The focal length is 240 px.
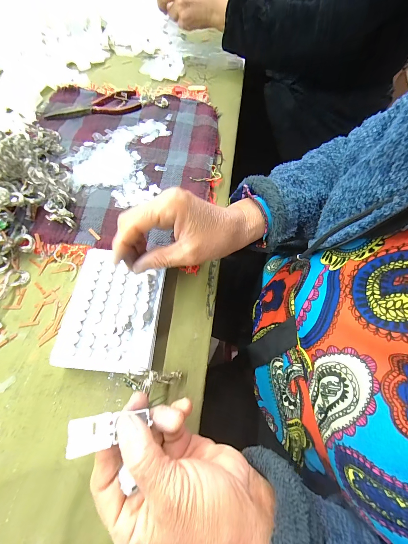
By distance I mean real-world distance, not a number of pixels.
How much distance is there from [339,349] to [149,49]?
70.5cm

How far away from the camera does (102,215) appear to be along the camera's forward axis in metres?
0.317

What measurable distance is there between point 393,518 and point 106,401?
0.797 feet

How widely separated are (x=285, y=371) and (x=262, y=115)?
0.689 metres

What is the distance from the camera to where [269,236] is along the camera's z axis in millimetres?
262

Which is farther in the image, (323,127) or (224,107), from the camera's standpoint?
(323,127)

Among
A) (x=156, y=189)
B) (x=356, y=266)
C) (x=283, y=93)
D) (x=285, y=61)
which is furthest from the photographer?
(x=283, y=93)

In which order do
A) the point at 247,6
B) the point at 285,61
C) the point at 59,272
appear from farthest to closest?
the point at 285,61 > the point at 247,6 > the point at 59,272

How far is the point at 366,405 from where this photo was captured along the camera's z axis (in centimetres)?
18.9

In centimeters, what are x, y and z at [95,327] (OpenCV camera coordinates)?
(-11.1, 5.6, 24.8)

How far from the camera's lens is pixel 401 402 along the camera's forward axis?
0.170 meters

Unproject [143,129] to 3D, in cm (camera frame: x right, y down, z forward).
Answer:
(-9.6, -22.7, 39.0)

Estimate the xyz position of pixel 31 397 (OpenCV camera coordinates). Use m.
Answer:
(-0.169, 0.123, 0.239)

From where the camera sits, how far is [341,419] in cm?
20.7

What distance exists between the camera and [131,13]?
1.863ft

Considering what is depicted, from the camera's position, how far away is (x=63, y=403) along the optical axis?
23.9cm

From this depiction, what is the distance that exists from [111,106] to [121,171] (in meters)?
0.160

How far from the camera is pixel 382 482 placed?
176 mm

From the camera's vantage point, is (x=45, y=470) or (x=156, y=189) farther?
(x=156, y=189)

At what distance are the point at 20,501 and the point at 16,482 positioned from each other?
15 mm

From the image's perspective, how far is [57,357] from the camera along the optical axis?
235 millimetres

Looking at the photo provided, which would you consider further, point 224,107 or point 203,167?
point 224,107

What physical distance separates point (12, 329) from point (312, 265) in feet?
1.108
